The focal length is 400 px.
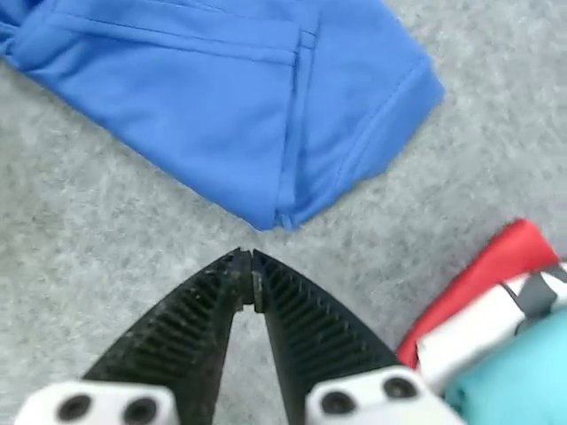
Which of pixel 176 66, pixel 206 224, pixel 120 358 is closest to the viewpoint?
pixel 120 358

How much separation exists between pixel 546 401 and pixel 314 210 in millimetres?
131

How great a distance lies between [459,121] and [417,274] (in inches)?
3.56

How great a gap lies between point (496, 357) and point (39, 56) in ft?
0.783

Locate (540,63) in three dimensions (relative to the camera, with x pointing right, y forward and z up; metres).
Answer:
(0.151, 0.231, 0.083)

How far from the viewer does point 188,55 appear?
6.81 inches

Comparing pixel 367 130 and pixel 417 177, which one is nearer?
pixel 367 130

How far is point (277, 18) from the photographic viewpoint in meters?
0.183

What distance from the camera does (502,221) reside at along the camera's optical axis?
242 mm

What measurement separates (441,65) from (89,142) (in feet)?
0.610

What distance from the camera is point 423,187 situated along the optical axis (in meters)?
0.228

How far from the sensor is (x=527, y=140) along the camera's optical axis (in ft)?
0.778

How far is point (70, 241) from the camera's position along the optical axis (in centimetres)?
19.7

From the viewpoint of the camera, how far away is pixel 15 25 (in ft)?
0.554

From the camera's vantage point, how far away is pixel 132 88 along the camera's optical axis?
0.562 ft

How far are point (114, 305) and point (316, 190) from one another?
0.118m

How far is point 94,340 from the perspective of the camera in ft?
0.679

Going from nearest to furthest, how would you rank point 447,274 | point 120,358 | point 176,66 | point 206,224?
point 120,358, point 176,66, point 206,224, point 447,274

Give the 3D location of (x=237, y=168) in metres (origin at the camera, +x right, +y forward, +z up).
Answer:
(-0.018, 0.175, 0.017)

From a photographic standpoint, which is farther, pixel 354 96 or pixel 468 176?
pixel 468 176

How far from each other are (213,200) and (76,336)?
0.103 m

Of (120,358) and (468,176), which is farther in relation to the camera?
(468,176)

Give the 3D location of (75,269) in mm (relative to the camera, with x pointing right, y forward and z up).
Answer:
(-100, 200, -31)
